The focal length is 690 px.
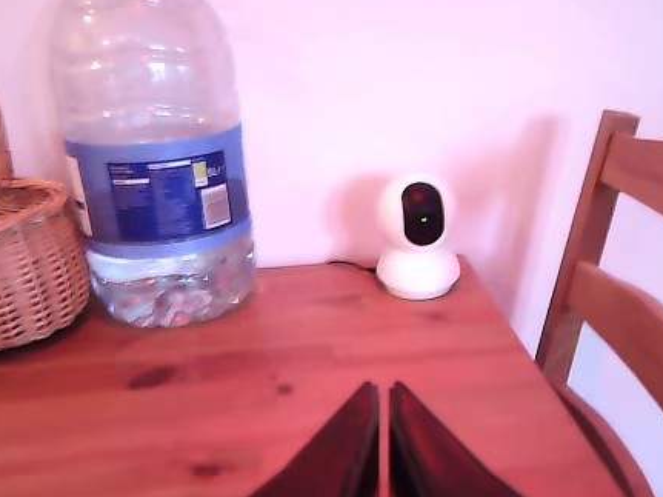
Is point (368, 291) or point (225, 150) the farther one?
point (368, 291)

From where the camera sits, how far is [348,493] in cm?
8.9

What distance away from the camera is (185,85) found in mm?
594

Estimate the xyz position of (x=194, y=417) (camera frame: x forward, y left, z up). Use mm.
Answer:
(520, 101, -125)

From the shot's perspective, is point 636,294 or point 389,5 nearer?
point 636,294

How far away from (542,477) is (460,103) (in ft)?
1.384

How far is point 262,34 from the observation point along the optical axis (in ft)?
2.267

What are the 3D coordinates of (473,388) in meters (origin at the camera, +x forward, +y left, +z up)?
(0.531, -0.109, -0.108)

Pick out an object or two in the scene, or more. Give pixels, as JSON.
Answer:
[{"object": "water bottle", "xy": [154, 146]}]

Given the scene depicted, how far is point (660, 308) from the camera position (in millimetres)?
575

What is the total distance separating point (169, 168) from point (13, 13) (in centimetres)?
23.3

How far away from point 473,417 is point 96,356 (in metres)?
0.333

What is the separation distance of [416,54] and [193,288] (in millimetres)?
322

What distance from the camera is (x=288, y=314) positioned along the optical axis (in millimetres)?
675

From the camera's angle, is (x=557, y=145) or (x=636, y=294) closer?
(x=636, y=294)

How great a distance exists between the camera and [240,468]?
1.515 feet

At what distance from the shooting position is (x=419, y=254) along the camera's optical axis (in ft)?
2.231

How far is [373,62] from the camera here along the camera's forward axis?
70.7 cm
